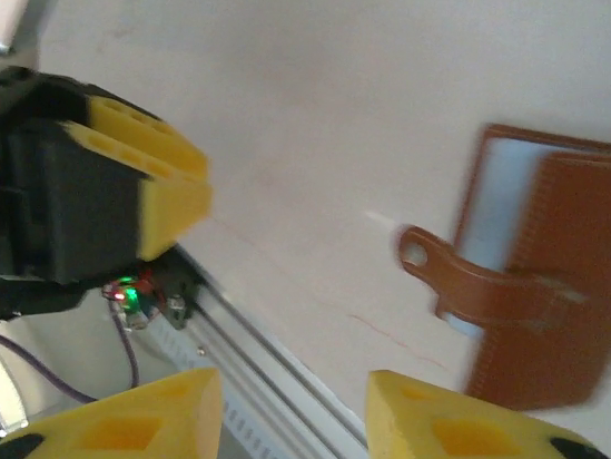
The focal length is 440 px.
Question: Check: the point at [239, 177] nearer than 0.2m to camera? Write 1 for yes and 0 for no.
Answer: 0

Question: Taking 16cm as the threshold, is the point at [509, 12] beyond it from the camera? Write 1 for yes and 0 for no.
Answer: 1

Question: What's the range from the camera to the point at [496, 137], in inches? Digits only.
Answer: 8.2

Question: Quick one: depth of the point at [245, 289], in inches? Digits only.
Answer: 13.8

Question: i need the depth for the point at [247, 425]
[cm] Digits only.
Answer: 38.2

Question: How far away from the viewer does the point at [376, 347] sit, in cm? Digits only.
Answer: 27.7

